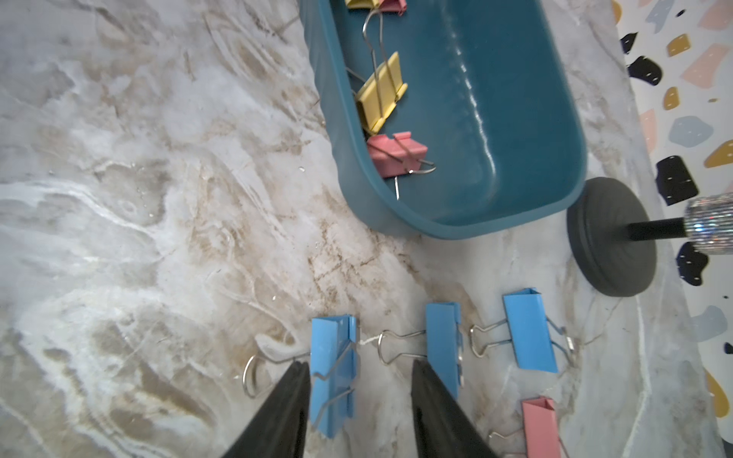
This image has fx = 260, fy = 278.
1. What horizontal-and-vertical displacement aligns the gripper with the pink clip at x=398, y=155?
right: 2.3 cm; up: 5.2 cm
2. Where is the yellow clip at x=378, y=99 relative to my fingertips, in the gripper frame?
right: 1.0 cm; up: 8.2 cm; forward: 13.4 cm
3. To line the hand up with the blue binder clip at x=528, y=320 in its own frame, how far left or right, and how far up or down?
right: 12.1 cm; down: 5.3 cm
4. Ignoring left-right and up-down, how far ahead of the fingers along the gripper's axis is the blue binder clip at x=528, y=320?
about 7.9 cm
